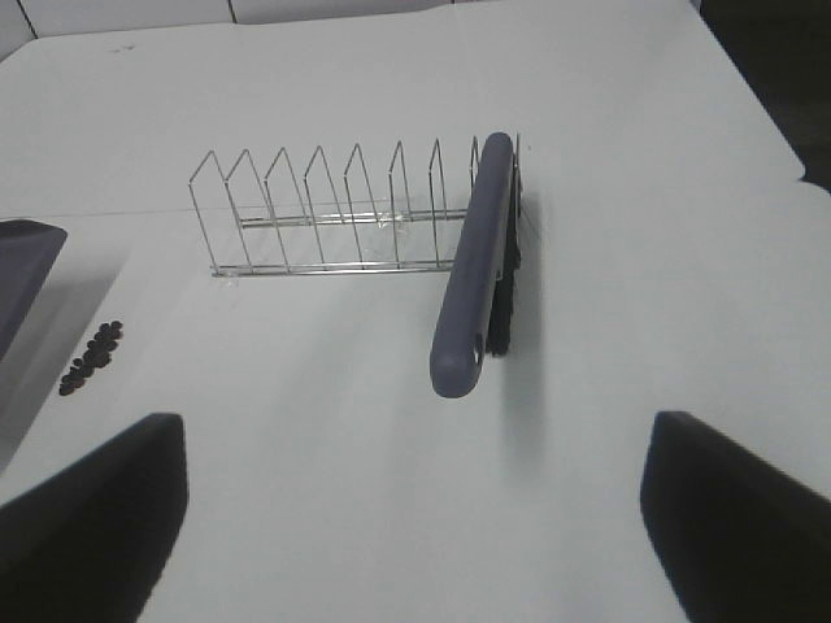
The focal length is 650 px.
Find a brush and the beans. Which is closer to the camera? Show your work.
Brush: pixel (470, 260), depth ≈ 42.6 cm
Beans: pixel (91, 357), depth ≈ 56.5 cm
Comparison: 42.6 < 56.5
Closer to the camera: brush
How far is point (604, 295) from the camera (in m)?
0.560
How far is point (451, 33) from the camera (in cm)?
102.2
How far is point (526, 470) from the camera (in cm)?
44.2
